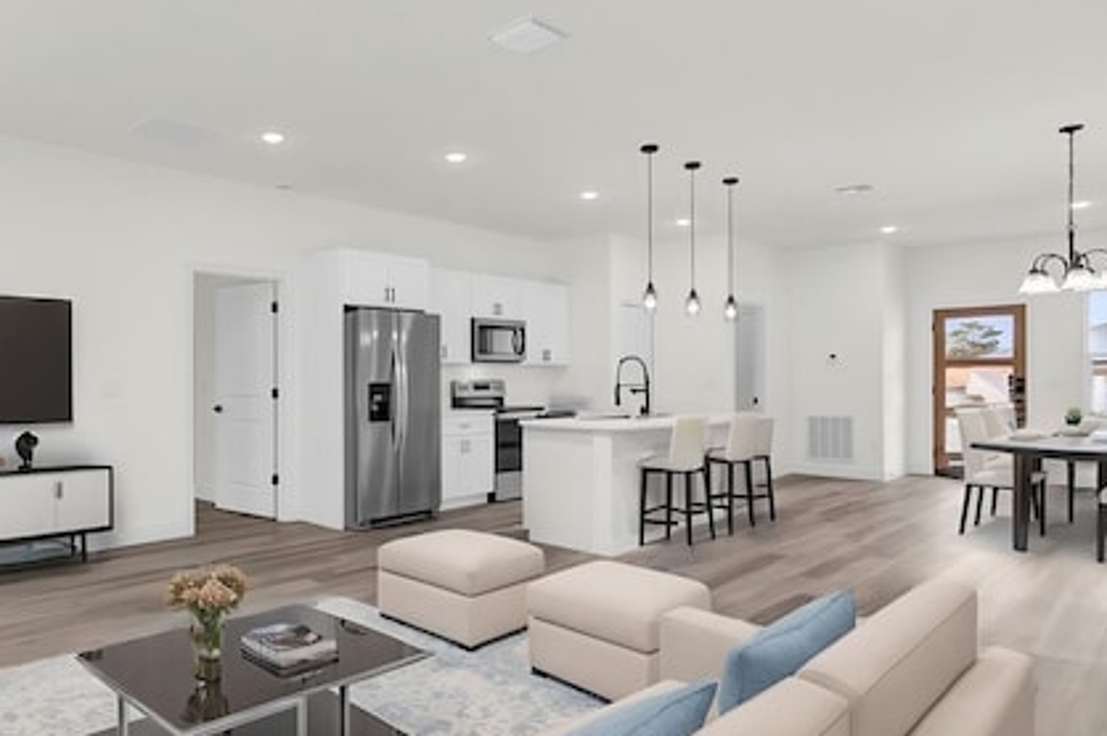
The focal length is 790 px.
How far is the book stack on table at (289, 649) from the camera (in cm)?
259.2
